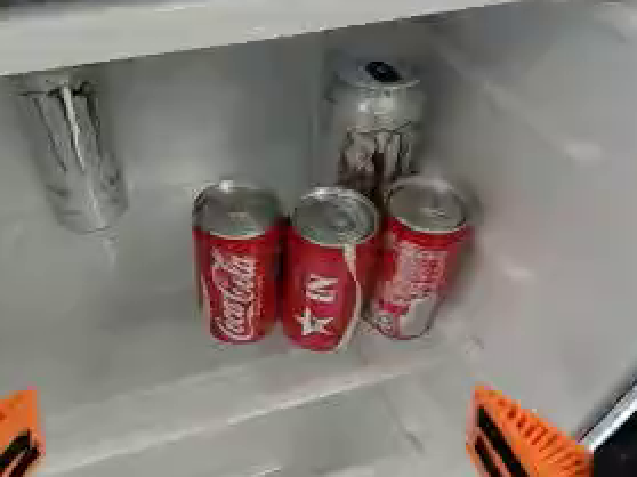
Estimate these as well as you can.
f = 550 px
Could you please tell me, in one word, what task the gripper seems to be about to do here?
Grasping
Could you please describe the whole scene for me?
The view looks into a pale, white-grey compartment that resembles the inside of a refrigerator. Three red cans are grouped in a row near the middle, with a silver can behind them and another silver one over to the left. Orange and black gripper fingers show at the lower left and lower right.
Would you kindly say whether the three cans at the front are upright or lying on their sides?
The three cans at the front are standing upright.
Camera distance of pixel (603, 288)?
28.8 centimetres
